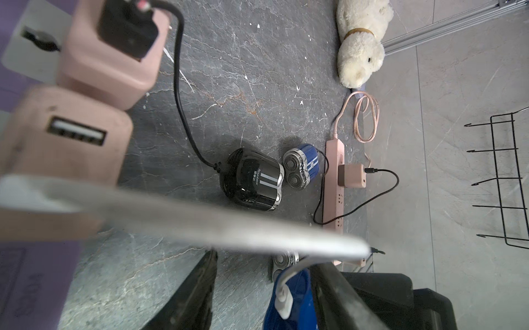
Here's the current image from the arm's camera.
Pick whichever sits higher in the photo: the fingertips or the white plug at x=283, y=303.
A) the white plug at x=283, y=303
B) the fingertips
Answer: B) the fingertips
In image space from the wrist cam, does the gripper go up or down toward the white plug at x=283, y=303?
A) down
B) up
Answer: A) down
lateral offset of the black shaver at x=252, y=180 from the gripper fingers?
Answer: Left: 0.4 inches.
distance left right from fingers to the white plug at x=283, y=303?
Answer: Right: 0.4 inches.
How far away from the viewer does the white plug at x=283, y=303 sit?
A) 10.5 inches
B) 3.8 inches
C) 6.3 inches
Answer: B) 3.8 inches
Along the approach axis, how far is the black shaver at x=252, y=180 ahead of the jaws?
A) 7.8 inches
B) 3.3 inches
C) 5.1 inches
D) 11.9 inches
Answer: B) 3.3 inches
